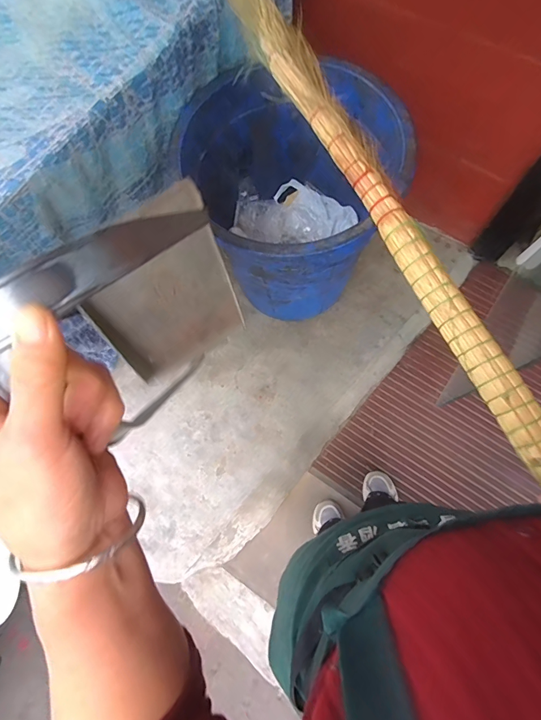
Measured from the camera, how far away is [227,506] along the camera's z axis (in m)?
1.182

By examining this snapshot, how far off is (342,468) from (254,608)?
0.498m

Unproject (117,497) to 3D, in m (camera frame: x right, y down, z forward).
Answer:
(-0.078, 0.070, 0.199)

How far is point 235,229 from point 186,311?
1.709ft

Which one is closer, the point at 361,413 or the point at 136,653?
the point at 136,653

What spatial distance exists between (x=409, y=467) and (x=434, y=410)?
0.202 metres

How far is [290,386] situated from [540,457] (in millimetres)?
897

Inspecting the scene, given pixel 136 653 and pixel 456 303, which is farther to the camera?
pixel 456 303

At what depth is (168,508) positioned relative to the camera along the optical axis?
118.0 centimetres

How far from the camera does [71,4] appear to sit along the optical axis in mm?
813

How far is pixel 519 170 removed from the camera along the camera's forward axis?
1.037m

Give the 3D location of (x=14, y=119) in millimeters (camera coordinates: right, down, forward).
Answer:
(-488, -460, 747)

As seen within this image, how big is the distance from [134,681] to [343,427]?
1.110 metres

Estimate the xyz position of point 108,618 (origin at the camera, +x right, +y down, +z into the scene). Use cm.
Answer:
(-8.3, 13.2, 19.9)

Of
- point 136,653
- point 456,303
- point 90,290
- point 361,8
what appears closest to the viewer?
point 90,290

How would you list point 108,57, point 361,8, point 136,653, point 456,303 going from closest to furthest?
point 136,653
point 456,303
point 108,57
point 361,8

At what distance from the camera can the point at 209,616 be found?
3.960ft

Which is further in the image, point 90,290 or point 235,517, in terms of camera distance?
point 235,517

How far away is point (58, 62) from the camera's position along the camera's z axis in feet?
2.551

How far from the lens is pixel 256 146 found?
1.111m

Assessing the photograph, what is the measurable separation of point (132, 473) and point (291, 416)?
52.0 centimetres

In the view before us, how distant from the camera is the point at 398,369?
1.314 meters

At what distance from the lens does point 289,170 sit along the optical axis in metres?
1.206
